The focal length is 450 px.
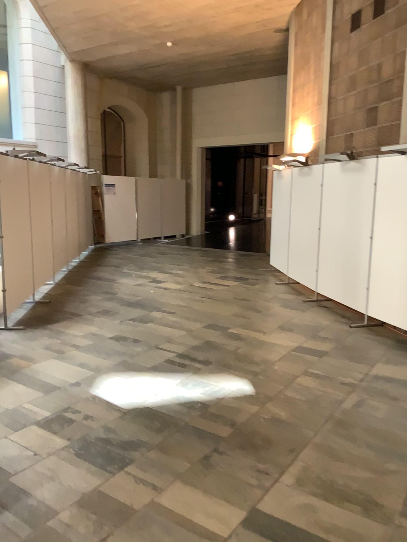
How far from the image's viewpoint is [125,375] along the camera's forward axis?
12.6 feet

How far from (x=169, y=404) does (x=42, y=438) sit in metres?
0.92

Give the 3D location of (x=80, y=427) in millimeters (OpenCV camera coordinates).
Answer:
(-810, 1081, 2994)

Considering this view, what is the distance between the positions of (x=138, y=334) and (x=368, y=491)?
115 inches

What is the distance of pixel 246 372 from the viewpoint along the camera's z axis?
12.9ft

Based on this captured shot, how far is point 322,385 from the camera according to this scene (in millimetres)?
3674

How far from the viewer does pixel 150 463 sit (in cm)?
261

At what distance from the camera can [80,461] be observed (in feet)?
8.59

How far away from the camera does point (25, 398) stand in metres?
3.41

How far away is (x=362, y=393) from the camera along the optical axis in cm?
354

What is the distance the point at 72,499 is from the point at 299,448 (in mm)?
1349

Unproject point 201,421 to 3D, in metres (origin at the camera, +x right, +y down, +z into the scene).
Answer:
(-0.01, 1.08, 3.12)

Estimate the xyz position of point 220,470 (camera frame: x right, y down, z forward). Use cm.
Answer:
(10, 116, 256)

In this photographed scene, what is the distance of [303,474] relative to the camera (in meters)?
2.53

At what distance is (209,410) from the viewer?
3.27 meters

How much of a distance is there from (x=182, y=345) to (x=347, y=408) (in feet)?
5.91
